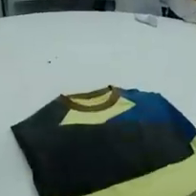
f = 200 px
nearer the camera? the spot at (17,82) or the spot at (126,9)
spot at (17,82)
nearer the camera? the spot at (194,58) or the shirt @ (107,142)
shirt @ (107,142)
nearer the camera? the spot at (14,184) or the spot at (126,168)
spot at (14,184)
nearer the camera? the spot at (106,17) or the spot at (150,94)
spot at (150,94)
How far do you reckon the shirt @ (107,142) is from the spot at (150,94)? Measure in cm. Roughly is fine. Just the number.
20
